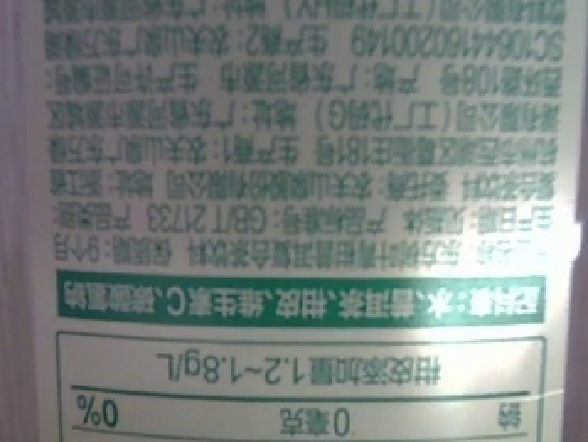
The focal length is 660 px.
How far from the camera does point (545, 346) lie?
0.061 meters

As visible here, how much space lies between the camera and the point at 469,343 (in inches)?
2.36

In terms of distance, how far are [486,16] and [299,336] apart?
0.033 metres

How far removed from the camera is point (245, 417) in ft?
0.193

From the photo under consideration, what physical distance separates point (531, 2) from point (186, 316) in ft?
0.137

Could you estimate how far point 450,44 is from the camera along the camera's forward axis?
6.1 cm

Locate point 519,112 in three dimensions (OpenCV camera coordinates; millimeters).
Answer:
(21, -10, 62)

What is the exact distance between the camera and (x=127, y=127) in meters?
0.061

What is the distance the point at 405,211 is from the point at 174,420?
0.028 metres

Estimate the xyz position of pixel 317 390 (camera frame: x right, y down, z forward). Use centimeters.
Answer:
(0.2, 1.6, 6.0)

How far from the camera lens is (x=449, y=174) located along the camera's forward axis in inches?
2.39

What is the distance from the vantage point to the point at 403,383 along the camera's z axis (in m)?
0.060

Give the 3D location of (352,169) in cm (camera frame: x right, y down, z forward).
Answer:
(0.5, -0.5, 6.1)

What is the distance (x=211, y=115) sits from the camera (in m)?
0.061

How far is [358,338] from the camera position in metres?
0.060

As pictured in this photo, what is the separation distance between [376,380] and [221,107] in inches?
1.12

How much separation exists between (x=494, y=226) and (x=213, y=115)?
2.7 cm
